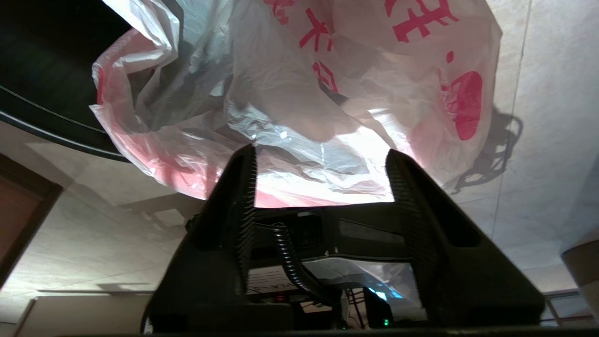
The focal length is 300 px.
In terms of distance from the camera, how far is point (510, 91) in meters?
0.440

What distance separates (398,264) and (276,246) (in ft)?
0.571

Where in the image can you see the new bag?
(328, 93)

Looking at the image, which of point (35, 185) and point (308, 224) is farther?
point (35, 185)

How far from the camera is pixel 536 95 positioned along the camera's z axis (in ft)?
1.457

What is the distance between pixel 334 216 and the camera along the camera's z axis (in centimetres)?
44.7

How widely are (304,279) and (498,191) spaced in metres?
0.493

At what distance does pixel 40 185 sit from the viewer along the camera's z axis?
0.695 metres

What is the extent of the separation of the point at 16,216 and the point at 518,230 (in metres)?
1.182

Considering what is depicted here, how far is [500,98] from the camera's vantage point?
1.480 ft

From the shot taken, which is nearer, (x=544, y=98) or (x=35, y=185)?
(x=544, y=98)

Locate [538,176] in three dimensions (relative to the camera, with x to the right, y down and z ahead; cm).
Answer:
(47.4, 1.5, 59.3)

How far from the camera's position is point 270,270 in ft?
1.344

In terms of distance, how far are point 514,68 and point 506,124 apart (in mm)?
112

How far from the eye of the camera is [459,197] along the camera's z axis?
25.83 inches

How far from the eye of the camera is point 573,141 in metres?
0.514

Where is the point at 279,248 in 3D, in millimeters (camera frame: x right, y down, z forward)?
(-28, 107, 407)
